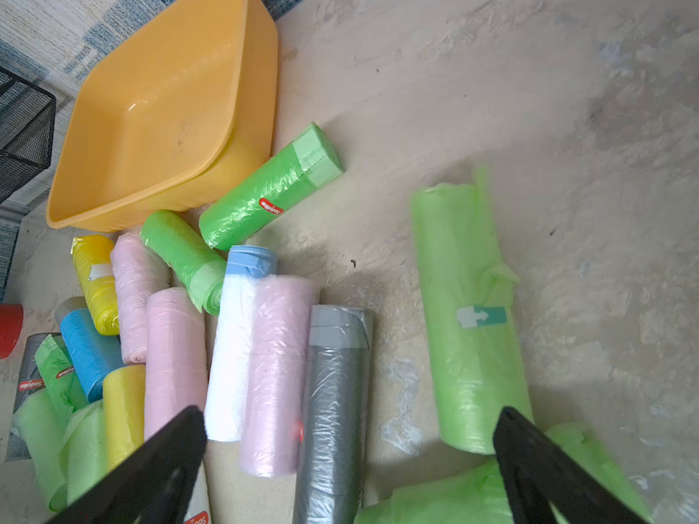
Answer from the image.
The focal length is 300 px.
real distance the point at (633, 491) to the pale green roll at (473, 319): 3 inches
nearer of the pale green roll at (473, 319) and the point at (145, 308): the pale green roll at (473, 319)
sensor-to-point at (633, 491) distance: 5 inches
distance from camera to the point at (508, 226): 8 inches
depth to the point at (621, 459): 6 inches
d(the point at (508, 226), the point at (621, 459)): 5 inches
